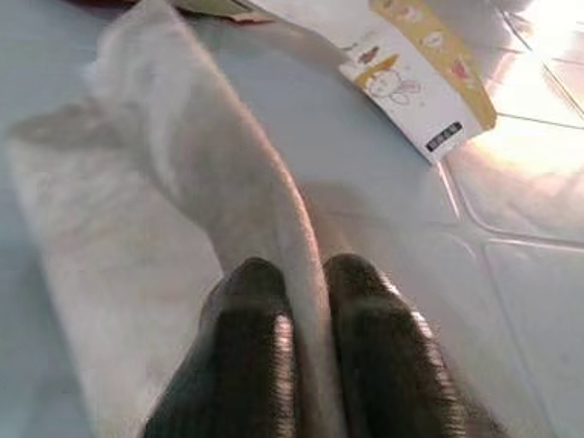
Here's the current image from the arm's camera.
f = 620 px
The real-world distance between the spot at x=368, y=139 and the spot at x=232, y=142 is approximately eighteen centimetres.
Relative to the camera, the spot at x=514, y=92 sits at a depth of forty centimetres.
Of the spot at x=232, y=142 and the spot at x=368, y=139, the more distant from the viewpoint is the spot at x=368, y=139.
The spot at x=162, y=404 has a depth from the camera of seven centimetres.
